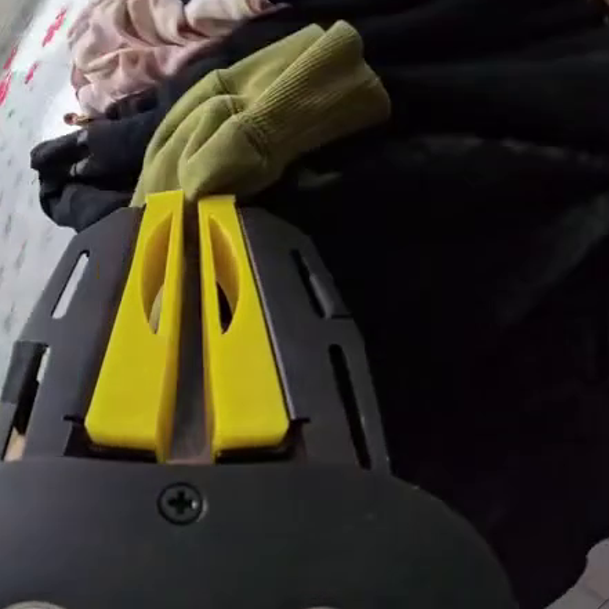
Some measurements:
> Estimate the camera's range to the surface at column 55, row 79. Report lengths in centimeters. Leave out the unit.
87.2
> Can you tell if the surface at column 55, row 0 is closer to the camera than the surface at column 17, row 181? True or false?
False.
> Quick sanity check: the surface at column 37, row 62 more than 200 cm out from the camera? True or false?
False.
